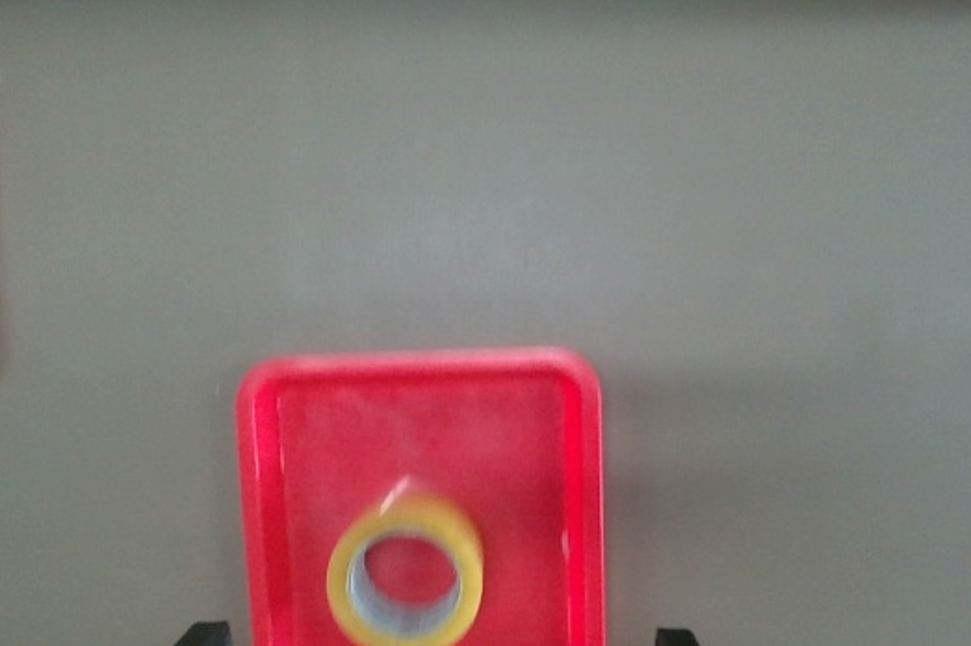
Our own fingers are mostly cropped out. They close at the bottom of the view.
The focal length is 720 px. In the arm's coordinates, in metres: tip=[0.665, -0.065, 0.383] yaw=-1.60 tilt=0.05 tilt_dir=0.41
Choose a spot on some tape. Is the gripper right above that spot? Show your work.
Tape: at (400, 632)
Going straight down, the gripper lands at: (488, 426)
Error right in the picture ~ -0.066 m
Error up in the picture ~ -0.147 m
Picture right, in the arm's axes = (cos(yaw), sin(yaw)) = (cos(-1.60), sin(-1.60)) = (-0.029, -1.000)
Picture up, in the arm's axes = (-sin(yaw), cos(yaw)) = (1.000, -0.029)
Move = error right * picture right + error up * picture up = -0.066 * (-0.029, -1.000) + (-0.147) * (1.000, -0.029) = (-0.145, 0.070) m
Goal = tip + move = (0.665, -0.065) + (-0.145, 0.070) = (0.520, 0.005) m
Length of the move = sqrt((-0.145)**2 + 0.070**2) = 0.161 m
Lined up (within 0.02 m)? 0.161 >= 0.02, so no
